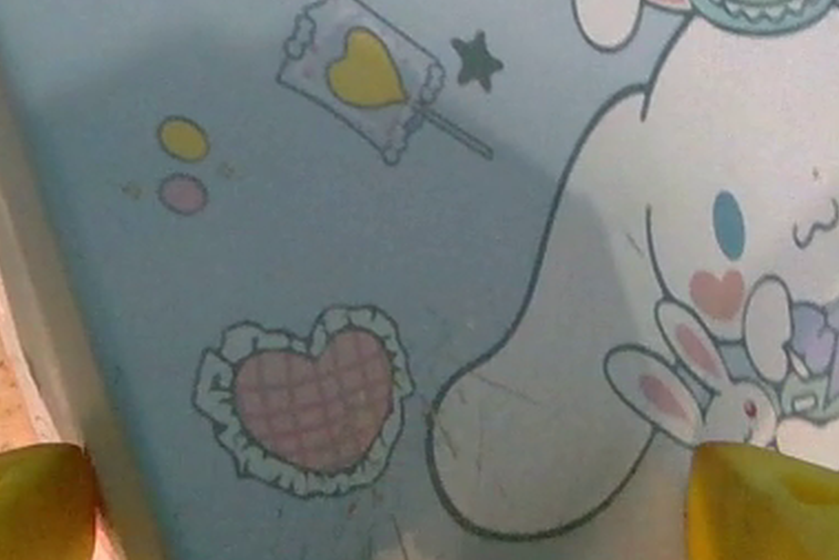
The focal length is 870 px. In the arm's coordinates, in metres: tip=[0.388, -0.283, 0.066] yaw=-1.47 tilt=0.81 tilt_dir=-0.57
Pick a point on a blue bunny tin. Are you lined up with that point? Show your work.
Blue bunny tin: at (392, 94)
Spot straight below the gripper: (381, 496)
Offset right in the image ~ -0.009 m
Offset up in the image ~ 0.041 m
Image right, in the arm's axes = (cos(yaw), sin(yaw)) = (cos(-1.47), sin(-1.47)) = (0.101, -0.995)
Image up, in the arm's axes = (-sin(yaw), cos(yaw)) = (0.995, 0.101)
Move = offset right * image right + offset up * image up = -0.009 * (0.101, -0.995) + 0.041 * (0.995, 0.101) = (0.040, 0.013) m
New position = tip + move = (0.388, -0.283) + (0.040, 0.013) = (0.428, -0.270) m
Length of the move = sqrt(0.040**2 + 0.013**2) = 0.042 m
Lined up (within 0.02 m)? 0.042 >= 0.02, so no
